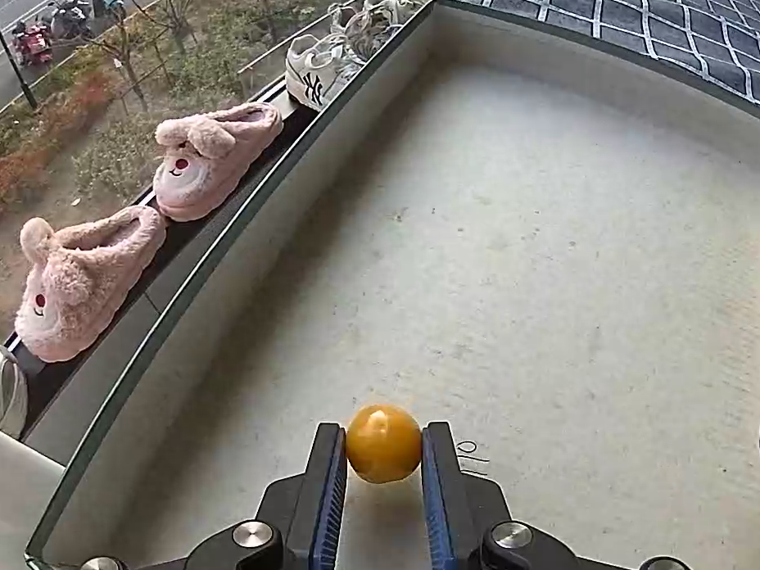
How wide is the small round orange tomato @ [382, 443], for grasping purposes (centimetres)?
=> Close to 1.8cm.
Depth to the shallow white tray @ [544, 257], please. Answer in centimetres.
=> I'd say 17.4cm.
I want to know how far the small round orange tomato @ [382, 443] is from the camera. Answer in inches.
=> 4.5in from the camera.
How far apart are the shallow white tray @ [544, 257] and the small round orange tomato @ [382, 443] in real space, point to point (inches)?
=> Approximately 3.8in.
